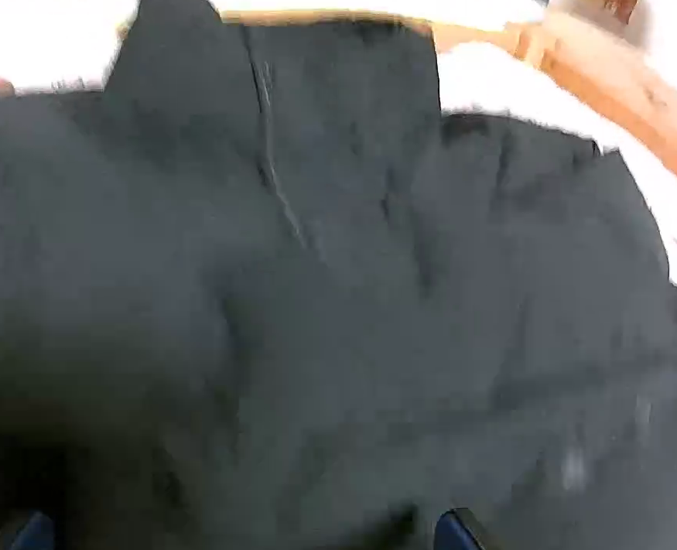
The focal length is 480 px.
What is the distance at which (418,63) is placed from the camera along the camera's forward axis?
31.1 centimetres

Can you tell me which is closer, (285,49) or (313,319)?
(313,319)

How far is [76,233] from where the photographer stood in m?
0.138

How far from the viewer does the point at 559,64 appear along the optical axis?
0.697 meters

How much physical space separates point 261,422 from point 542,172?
0.270 metres

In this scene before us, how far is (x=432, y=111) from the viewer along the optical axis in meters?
0.306

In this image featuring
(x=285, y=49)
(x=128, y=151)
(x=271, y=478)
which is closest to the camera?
(x=271, y=478)

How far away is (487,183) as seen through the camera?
26.8 cm

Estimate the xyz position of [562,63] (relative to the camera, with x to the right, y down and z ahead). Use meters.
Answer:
(0.389, -0.373, 0.693)

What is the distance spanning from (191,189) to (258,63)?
114mm

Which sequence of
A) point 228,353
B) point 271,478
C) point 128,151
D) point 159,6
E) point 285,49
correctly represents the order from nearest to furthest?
1. point 271,478
2. point 228,353
3. point 128,151
4. point 159,6
5. point 285,49

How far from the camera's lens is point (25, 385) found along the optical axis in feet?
0.341

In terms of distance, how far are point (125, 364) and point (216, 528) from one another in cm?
5.2

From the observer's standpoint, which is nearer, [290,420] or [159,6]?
[290,420]

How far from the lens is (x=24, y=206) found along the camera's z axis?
0.434 feet

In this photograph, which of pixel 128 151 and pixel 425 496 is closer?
pixel 425 496

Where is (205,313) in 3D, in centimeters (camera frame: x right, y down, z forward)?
(-4.1, 1.2, 14.3)

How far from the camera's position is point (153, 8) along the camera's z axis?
21.0cm

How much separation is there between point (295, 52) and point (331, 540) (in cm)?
25.9

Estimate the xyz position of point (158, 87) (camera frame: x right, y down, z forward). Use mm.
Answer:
(-80, -94, 207)

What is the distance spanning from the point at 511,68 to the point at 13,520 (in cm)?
56.4

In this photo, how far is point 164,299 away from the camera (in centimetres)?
13.9

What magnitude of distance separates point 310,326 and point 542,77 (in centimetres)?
48.2
